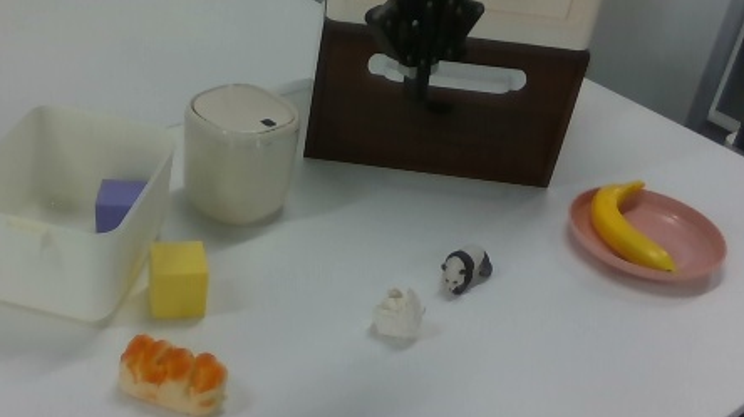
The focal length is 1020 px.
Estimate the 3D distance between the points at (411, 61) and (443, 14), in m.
0.052
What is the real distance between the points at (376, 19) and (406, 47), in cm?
4.4
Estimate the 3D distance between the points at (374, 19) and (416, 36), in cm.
4.9
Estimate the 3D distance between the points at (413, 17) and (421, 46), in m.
0.032
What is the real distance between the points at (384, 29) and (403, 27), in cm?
4.8
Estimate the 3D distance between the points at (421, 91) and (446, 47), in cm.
4.7
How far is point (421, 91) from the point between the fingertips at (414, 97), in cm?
1.4
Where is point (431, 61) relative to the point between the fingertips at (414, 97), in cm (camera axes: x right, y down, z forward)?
1.1, -3.3, -2.6
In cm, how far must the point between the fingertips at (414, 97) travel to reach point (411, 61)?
4.6
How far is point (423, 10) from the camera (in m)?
0.936
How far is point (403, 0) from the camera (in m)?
0.928
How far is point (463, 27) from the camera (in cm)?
97.7
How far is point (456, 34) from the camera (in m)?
0.976
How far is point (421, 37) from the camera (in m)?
0.949
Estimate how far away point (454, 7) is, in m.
0.950
